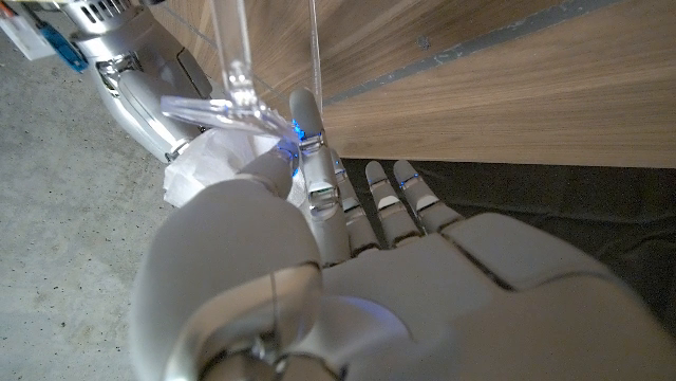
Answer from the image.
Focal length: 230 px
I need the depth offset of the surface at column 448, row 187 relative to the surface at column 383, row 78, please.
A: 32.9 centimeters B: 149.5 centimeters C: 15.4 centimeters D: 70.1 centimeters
C
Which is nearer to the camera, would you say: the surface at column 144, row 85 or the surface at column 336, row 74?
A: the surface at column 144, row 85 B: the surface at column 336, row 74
A
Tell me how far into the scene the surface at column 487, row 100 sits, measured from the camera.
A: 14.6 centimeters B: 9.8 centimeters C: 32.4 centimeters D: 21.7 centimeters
C
